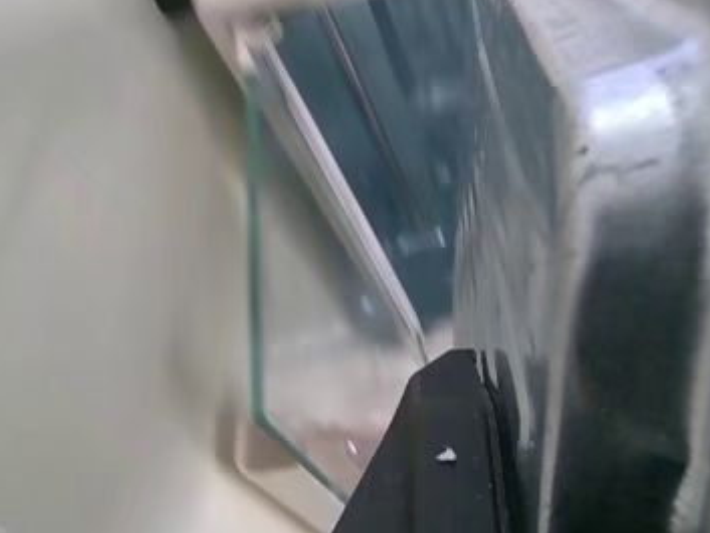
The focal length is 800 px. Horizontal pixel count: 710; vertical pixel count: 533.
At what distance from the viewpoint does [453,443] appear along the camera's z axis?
0.230ft

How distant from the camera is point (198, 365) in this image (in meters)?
0.252

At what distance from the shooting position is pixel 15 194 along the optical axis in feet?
0.619

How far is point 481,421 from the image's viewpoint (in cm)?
7.2

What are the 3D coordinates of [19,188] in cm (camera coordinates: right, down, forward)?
(-7.7, -1.8, 19.1)

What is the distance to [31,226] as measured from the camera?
0.192m

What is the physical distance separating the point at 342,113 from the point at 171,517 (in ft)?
0.637

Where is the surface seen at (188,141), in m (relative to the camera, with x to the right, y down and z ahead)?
(-0.058, -0.043, 0.286)

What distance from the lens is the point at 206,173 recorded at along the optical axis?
0.294 metres

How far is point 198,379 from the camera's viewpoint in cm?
25.0

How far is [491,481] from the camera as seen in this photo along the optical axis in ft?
0.216

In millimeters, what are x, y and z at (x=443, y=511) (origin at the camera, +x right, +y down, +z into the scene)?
(7, 20, 64)

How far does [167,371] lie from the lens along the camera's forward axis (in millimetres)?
235
